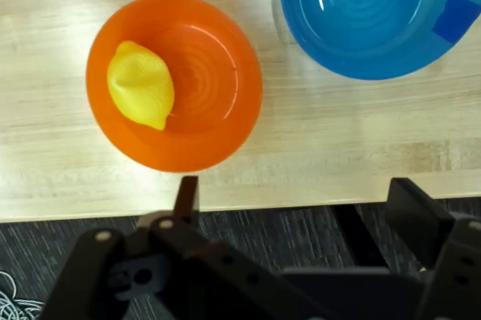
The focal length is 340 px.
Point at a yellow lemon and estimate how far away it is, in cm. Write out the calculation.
Location: (139, 79)
Edge pixels: (128, 118), (153, 52)
Span in the image = √((153 - 128)² + (118 - 52)²) = 71 px
Real span ≈ 4.9 cm
Depth = focal length · real span / span in the image = 340 · 4.9 / 71 = 23.5 cm
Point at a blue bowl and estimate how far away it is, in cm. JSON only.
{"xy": [375, 28], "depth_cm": 25.6}
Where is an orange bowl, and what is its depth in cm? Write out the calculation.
Location: (172, 24)
Edge pixels: (86, 83), (261, 83)
Span in the image = 261 - 86 = 175 px
Real span ≈ 12.3 cm
Depth = focal length · real span / span in the image = 340 · 12.3 / 175 = 23.9 cm
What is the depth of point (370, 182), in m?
0.289
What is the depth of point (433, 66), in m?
0.261
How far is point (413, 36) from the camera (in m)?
0.243
